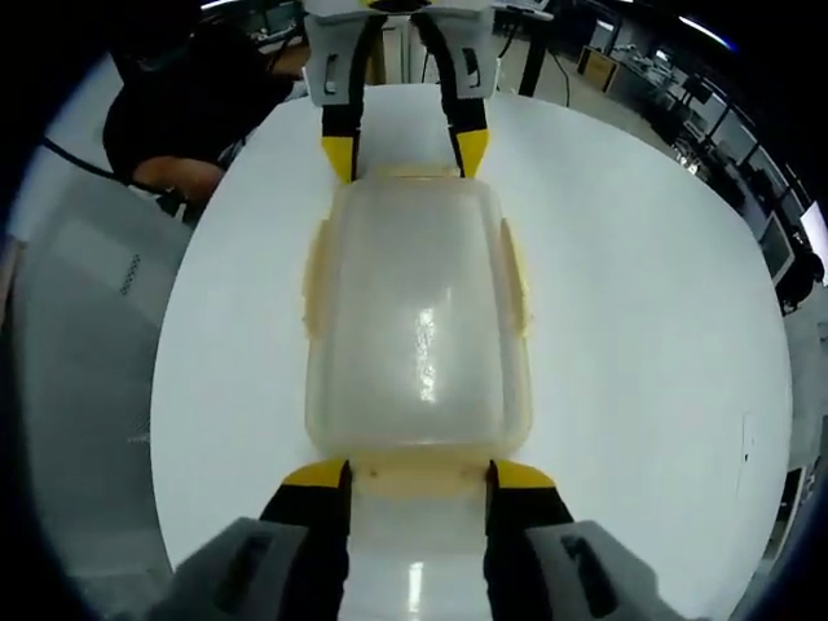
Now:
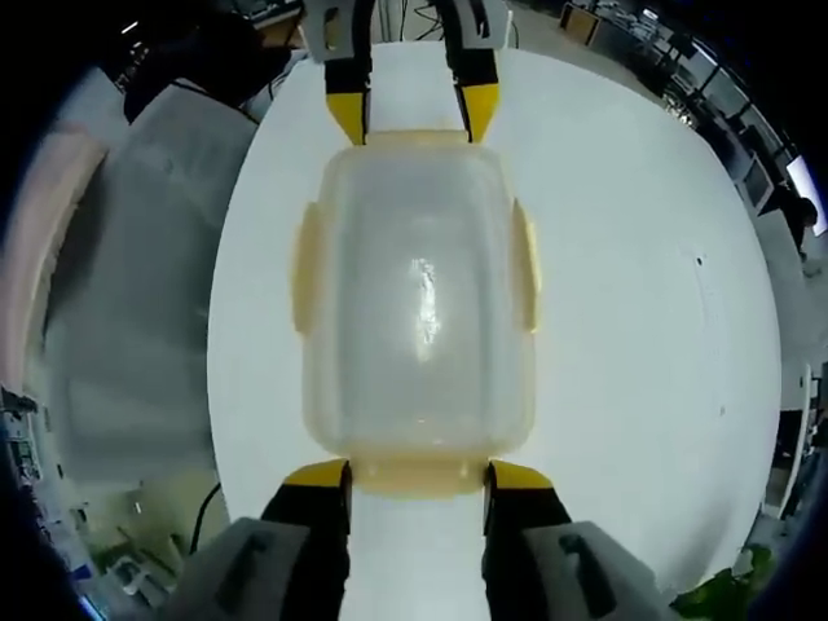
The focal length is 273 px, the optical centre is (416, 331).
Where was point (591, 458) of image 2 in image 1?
out of view
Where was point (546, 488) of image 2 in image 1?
on the gripper
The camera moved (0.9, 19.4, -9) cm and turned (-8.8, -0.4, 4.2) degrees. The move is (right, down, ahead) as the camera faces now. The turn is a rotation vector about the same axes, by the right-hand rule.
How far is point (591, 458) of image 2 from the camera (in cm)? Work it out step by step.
Match in image 1: out of view, so can't triangulate
Estimated depth ≈ 18.0 cm
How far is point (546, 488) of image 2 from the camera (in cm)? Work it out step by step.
Match in image 1: it moves with the camera, so can't triangulate
Estimated depth ≈ 7.7 cm
